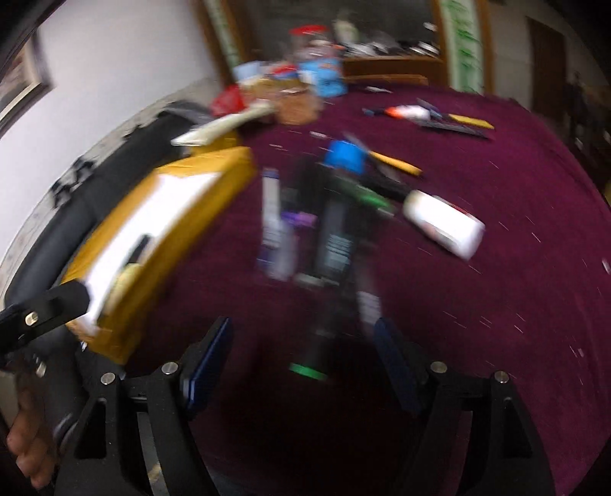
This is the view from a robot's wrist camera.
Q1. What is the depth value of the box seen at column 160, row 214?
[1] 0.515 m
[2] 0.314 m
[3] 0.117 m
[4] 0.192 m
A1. 2

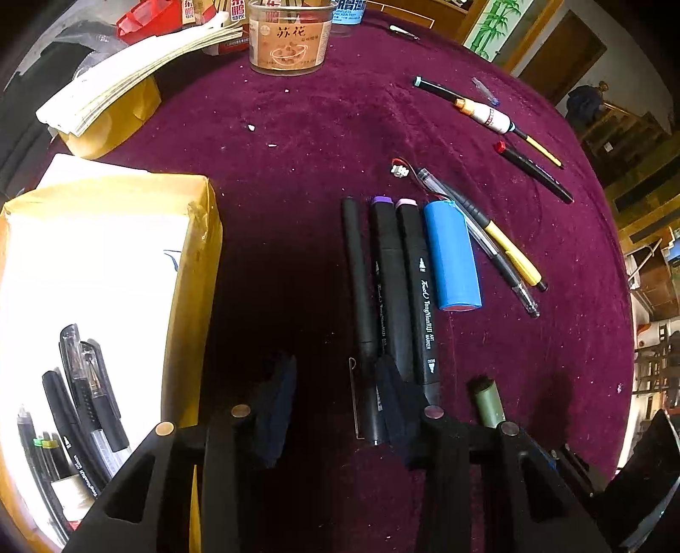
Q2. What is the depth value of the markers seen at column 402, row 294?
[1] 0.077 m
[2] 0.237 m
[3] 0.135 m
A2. 3

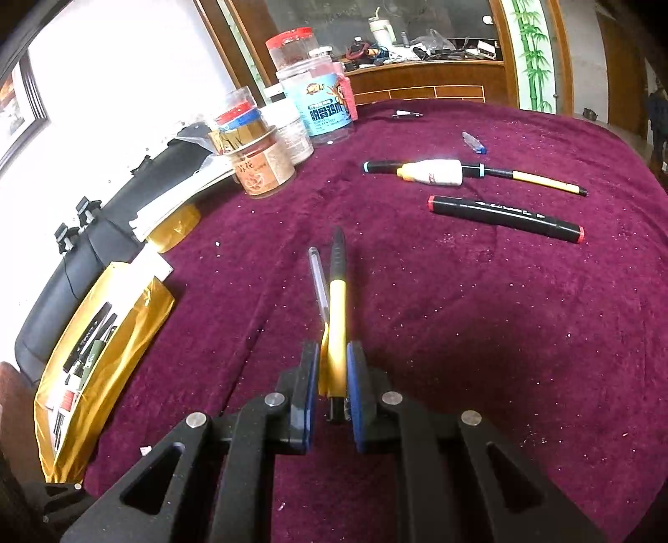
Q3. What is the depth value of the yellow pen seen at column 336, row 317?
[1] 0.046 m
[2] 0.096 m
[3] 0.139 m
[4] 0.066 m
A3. 3

